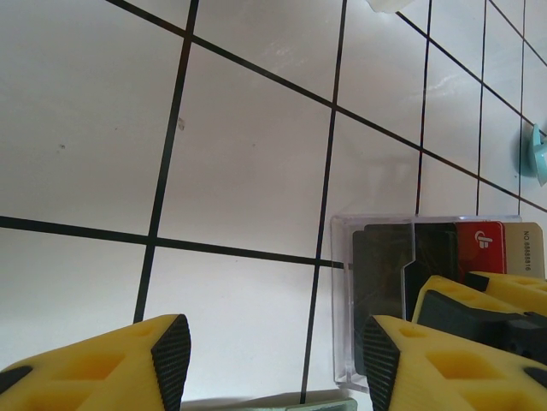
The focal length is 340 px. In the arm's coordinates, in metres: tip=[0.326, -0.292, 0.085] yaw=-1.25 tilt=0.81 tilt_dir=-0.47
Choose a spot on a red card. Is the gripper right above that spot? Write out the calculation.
Red card: at (481, 239)
Spot straight below the gripper: (176, 292)
Error right in the image ≈ 0.164 m
Error up in the image ≈ 0.024 m
Image right, in the arm's axes = (cos(yaw), sin(yaw)) = (cos(-1.25), sin(-1.25)) = (0.315, -0.949)
Image up, in the arm's axes = (-sin(yaw), cos(yaw)) = (0.949, 0.315)
Move = error right × image right + error up × image up = 0.164 × (0.315, -0.949) + 0.024 × (0.949, 0.315) = (0.074, -0.148) m
New position = tip + move = (0.326, -0.292) + (0.074, -0.148) = (0.400, -0.440) m
Length of the move = √(0.074² + (-0.148)²) = 0.165 m
Lined up (within 0.02 m)? 0.165 ≥ 0.02, so no
